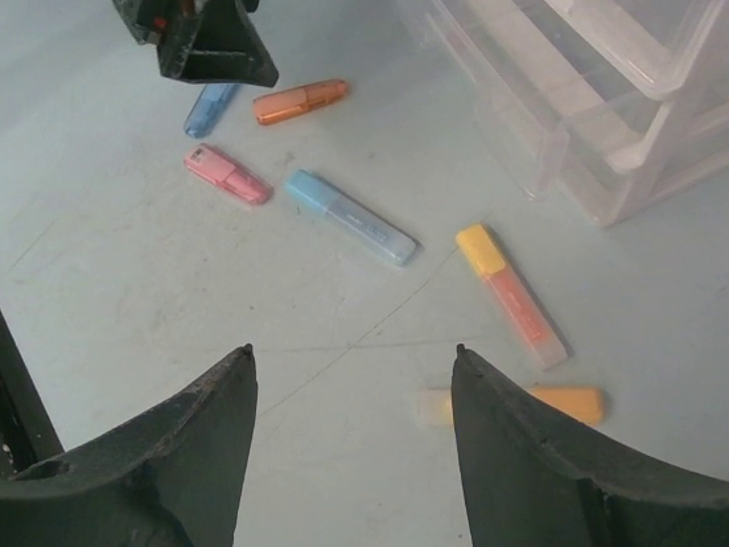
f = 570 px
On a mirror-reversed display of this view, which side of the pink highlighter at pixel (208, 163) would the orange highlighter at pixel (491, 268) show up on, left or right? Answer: left
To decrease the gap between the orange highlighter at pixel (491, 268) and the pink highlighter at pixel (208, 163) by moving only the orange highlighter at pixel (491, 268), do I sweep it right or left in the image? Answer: left
